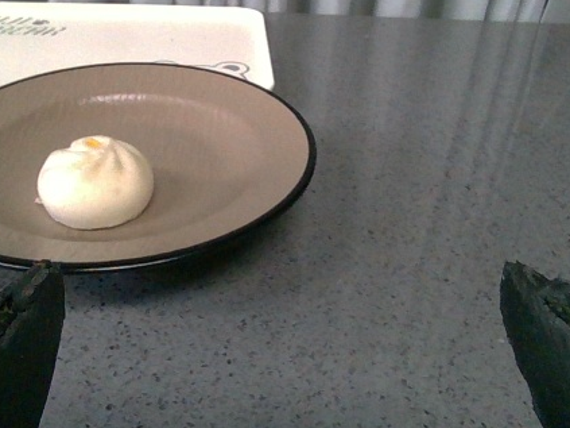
depth from camera for the plate
Options: 13.6 inches | 122.2 inches | 28.3 inches | 58.8 inches
Answer:
13.6 inches
Width across the bun, please.
Options: 2.3 inches | 0.9 inches | 3.8 inches | 1.4 inches
Answer:
2.3 inches
how far the tray seen at column 121, row 43 from the plate seen at column 228, row 137
Options: 11.4 inches | 19.0 inches | 6.8 inches
Answer:
11.4 inches
In this picture, how far from the camera is the bun?
Options: 10.2 inches | 20.6 inches | 5.1 inches | 2.5 inches
Answer:
10.2 inches
